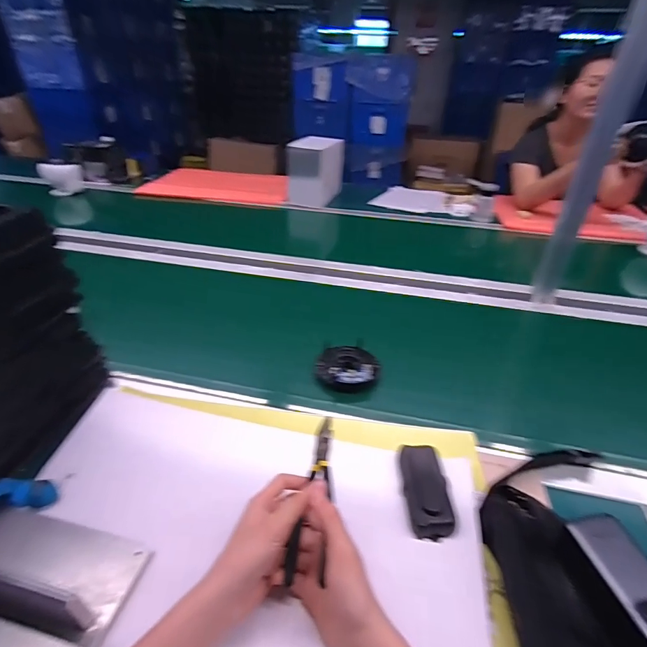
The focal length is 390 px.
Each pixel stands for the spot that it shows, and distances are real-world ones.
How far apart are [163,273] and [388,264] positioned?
0.913 m

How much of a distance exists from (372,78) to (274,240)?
1.726m

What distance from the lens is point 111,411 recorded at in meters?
0.501

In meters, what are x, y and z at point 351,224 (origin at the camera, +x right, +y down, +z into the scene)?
(0.107, -0.374, 1.471)

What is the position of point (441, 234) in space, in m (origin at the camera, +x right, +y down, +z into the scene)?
(0.428, -0.322, 1.408)

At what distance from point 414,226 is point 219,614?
51.97 inches

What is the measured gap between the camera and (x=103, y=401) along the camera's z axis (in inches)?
20.36

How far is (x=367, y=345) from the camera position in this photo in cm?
98.6

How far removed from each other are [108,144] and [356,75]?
1.664 metres

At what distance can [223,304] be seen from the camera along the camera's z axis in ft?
2.988

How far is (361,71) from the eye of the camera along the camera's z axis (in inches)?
97.47

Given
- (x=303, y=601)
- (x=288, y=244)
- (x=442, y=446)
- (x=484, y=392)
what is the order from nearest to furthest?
(x=303, y=601) < (x=442, y=446) < (x=484, y=392) < (x=288, y=244)

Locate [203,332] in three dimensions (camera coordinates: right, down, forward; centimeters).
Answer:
(-27.8, 2.0, 90.2)

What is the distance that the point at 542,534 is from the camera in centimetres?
39.8

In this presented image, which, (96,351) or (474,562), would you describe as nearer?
(474,562)

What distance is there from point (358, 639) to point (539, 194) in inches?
56.96

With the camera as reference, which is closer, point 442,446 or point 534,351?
point 442,446

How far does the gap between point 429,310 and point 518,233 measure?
0.613 meters

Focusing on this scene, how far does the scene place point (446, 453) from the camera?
18.87 inches

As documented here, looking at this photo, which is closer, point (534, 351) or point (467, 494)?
point (467, 494)

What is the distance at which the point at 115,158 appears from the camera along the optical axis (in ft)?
5.211

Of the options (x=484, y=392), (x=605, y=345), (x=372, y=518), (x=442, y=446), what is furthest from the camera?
(x=484, y=392)

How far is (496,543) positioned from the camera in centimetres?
38.0
